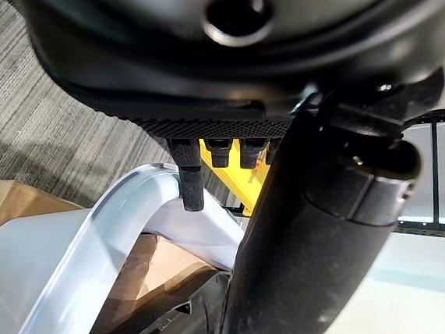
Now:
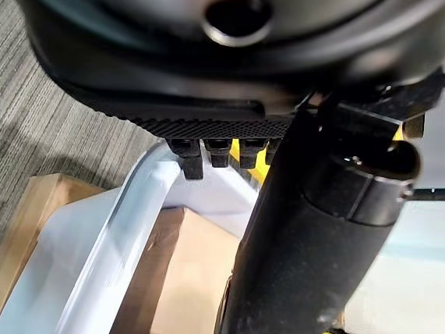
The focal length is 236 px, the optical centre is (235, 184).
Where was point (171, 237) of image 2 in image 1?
[140, 269]
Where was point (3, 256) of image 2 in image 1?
out of view
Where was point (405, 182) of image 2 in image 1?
on the gripper
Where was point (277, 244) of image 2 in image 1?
on the gripper
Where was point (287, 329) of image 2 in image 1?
on the gripper
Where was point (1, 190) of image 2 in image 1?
out of view
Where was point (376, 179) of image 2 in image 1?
on the gripper
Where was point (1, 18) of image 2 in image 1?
out of view
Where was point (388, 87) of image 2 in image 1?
on the gripper
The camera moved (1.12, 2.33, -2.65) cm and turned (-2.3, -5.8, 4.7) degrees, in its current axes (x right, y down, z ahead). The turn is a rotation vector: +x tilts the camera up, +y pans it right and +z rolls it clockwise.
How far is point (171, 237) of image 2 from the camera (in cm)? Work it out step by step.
Same point in image 1: (140, 269)
Lens distortion: small
With the camera's turn undone = (140, 269) rotated by (2.3, 5.8, -4.7) degrees = (174, 262)
Parallax in y = 262 - 237 = 25 px
Pixels from centre = 262 - 184 = 78 px
Depth = (focal length · move down - pixels from centre · move ahead) / parallax = (236 · 2.33 - 78 · (-2.65)) / 25 = (549.88 - (-206.7)) / 25 = 756.58 / 25 = 30.3 cm
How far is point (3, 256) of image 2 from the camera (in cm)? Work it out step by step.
Same point in image 1: out of view, so can't triangulate
Depth by eye ≈ 42.2 cm
